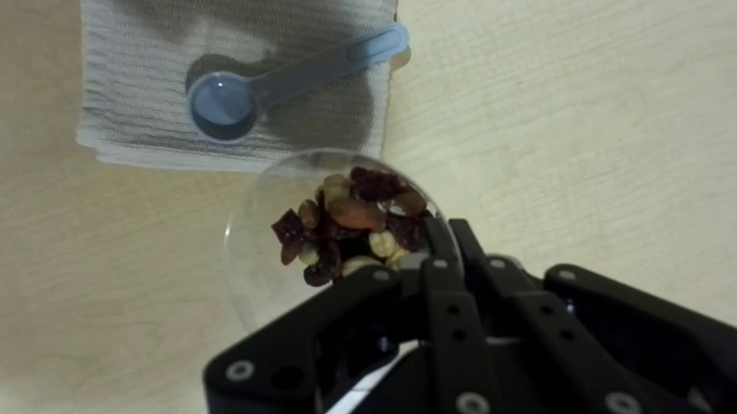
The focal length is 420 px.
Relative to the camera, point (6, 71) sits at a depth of 0.255 m.
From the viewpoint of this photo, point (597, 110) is 0.342 m away.
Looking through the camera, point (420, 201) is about 0.177 m away.
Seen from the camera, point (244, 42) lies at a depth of 0.270 m.
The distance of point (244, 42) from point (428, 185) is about 0.161 m.
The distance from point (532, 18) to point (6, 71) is 0.353 m.
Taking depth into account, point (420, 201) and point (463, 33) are 0.189 m apart.
